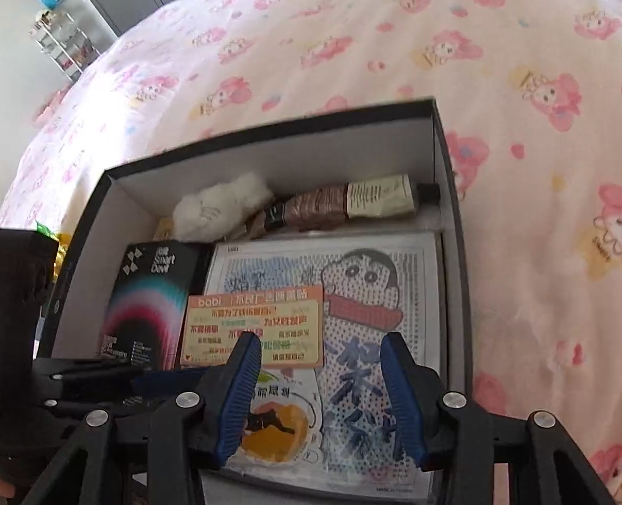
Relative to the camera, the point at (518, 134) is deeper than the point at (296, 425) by 59 millimeters.
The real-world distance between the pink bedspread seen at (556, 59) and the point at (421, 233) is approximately 283 millimeters.
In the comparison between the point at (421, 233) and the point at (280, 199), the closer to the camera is the point at (421, 233).
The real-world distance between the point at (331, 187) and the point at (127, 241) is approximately 211 millimeters.
